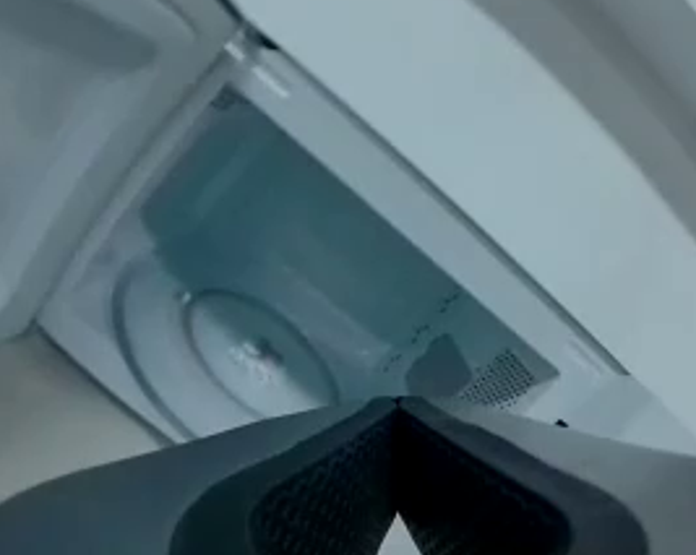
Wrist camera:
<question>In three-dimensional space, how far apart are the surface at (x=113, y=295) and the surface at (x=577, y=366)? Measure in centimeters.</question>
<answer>32.8 cm</answer>
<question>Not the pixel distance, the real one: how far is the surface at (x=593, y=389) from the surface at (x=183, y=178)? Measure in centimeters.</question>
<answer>39.6 cm</answer>
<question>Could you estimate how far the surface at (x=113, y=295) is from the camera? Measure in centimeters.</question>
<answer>27.5 cm</answer>
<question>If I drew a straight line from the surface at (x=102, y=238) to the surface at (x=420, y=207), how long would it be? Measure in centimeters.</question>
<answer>19.7 cm</answer>
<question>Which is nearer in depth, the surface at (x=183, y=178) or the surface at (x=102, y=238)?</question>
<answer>The surface at (x=102, y=238)</answer>
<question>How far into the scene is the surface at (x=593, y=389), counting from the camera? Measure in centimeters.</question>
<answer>24.2 cm</answer>
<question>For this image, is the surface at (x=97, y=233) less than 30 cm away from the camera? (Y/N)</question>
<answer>Y</answer>
